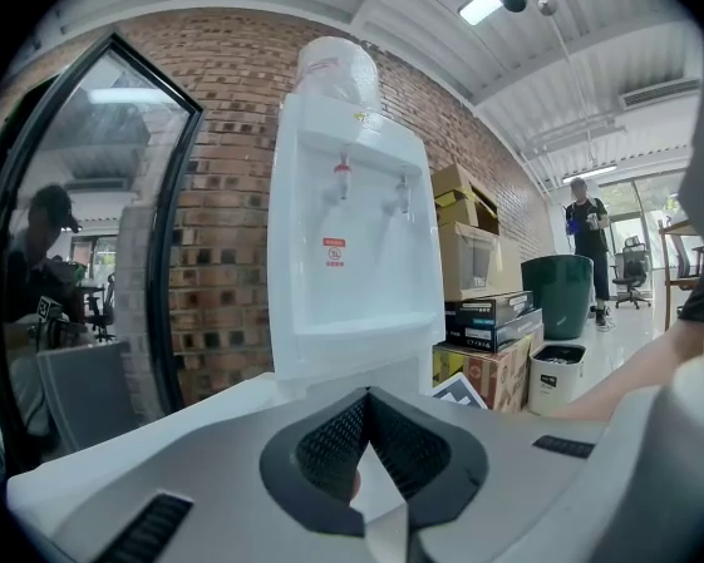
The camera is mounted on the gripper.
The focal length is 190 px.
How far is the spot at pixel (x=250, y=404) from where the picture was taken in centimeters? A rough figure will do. 17
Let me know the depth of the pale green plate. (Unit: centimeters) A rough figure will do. not in view
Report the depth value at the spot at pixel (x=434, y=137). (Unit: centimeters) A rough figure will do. 101
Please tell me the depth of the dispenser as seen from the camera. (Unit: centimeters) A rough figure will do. 28
